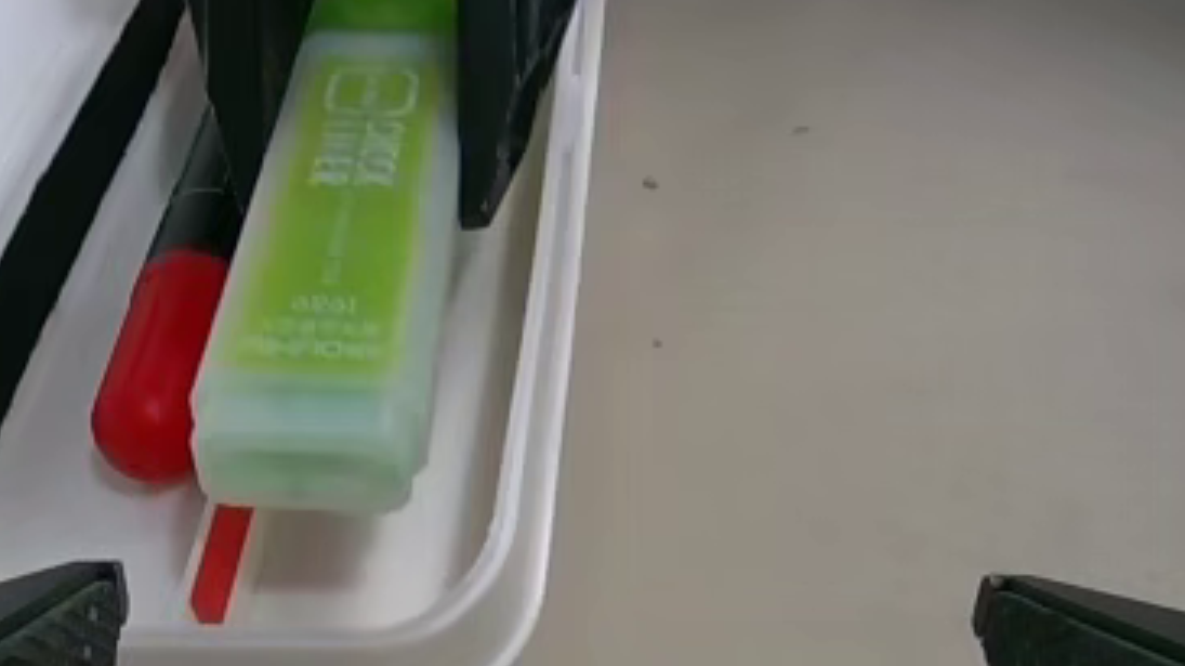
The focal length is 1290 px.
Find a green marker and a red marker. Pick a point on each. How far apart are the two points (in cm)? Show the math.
Green marker: pixel (329, 274), depth ~ 14.9 cm
Red marker: pixel (160, 349), depth ~ 16.9 cm
Offset in the image plane ~ 2.5 cm
Depth offset = 16.9 - 14.9 = 2.0 cm
Straight-line distance = sqrt(offset in the image plane**2 + depth offset**2) = sqrt(2.5**2 + 2.0**2) = 3.2 cm
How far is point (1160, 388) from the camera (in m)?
0.160
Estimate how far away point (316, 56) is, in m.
0.173
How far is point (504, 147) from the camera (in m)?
0.167
